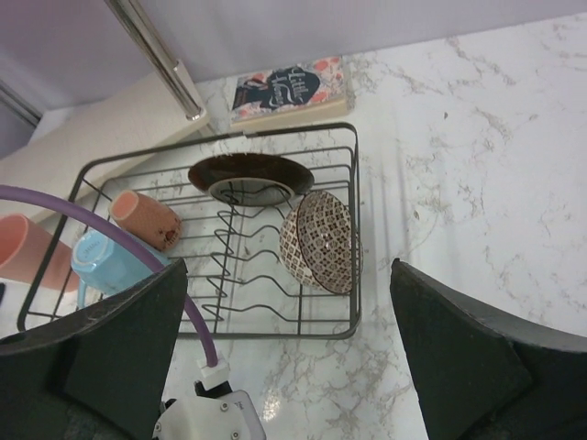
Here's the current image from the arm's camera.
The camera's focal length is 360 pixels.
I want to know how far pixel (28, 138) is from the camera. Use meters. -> Depth: 0.872 m.
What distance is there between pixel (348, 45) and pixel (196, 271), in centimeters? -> approx 47.1 cm
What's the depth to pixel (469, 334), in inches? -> 3.3 in from the camera.
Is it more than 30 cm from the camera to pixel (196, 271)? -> Yep
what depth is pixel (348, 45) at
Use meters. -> About 0.638 m.
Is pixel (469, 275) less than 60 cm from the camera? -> Yep
